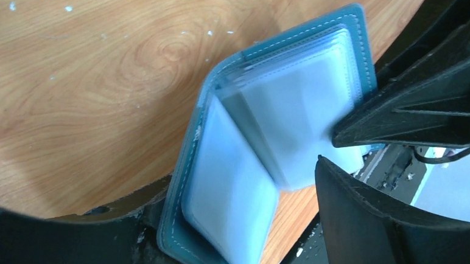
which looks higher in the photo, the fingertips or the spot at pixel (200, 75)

the spot at pixel (200, 75)

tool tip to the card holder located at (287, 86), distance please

5 cm

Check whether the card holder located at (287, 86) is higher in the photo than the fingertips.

yes

